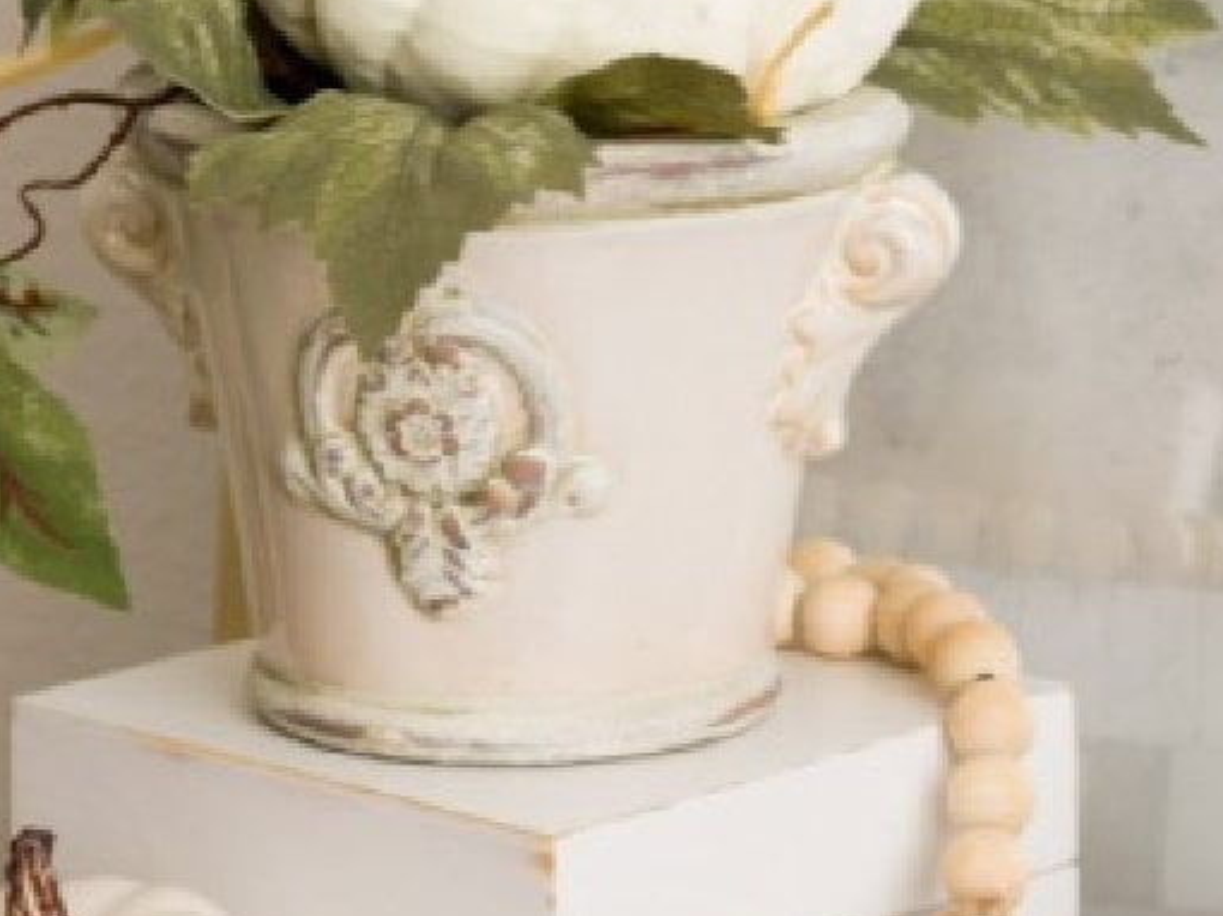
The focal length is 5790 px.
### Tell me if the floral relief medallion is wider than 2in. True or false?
True

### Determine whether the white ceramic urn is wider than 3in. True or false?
True

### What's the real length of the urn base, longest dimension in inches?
My estimate is 4.1in.

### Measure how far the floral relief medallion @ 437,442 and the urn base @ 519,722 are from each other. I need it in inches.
The distance is about 2.5in.

